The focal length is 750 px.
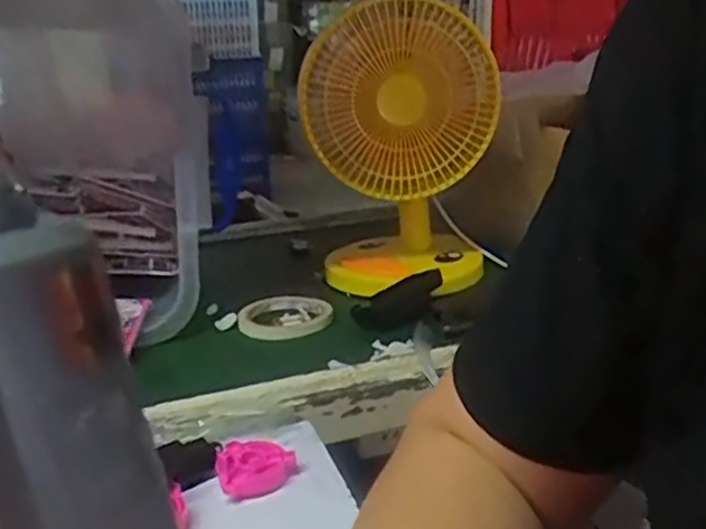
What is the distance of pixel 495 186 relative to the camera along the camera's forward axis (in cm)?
94.1

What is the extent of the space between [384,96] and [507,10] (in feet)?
4.735

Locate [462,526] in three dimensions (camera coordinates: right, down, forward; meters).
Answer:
(0.041, 0.097, 0.277)

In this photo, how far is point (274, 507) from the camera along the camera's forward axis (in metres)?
0.502

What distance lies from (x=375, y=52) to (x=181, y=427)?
0.435 metres

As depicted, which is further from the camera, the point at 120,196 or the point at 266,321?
the point at 120,196

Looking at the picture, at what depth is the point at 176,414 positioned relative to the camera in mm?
594

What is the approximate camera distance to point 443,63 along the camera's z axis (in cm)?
80.0

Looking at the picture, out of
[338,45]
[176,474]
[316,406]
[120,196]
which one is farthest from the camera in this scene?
[120,196]

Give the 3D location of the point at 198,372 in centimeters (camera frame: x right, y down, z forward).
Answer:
(-15.4, 10.8, 75.1)

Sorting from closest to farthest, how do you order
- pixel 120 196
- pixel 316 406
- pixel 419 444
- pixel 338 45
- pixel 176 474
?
pixel 419 444
pixel 176 474
pixel 316 406
pixel 338 45
pixel 120 196

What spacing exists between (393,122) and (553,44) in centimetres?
165.1

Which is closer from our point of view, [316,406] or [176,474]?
[176,474]

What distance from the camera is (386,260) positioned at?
36.86 inches

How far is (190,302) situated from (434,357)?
0.270 meters

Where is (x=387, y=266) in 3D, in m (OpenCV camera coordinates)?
(0.043, 0.003, 0.922)

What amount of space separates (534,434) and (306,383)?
340mm

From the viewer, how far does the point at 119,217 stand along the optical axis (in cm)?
81.1

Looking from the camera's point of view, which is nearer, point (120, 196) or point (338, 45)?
point (338, 45)

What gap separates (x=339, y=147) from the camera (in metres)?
0.800

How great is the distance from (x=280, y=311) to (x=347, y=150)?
7.49 inches

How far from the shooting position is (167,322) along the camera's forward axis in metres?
0.776

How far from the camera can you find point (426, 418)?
0.353 m
